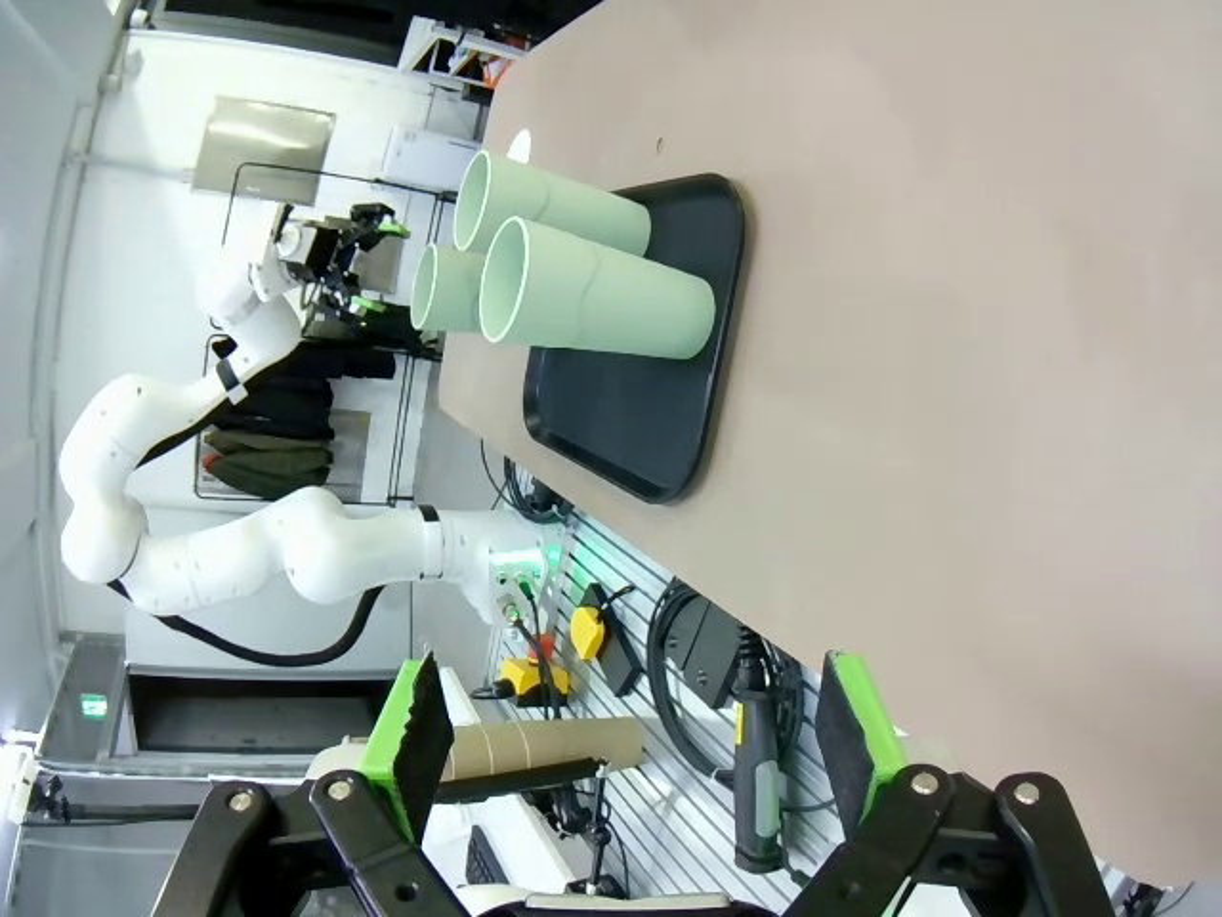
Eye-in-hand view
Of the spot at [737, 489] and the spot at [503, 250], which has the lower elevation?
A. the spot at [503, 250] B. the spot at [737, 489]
B. the spot at [737, 489]
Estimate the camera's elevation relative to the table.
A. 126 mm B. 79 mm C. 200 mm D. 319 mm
D. 319 mm
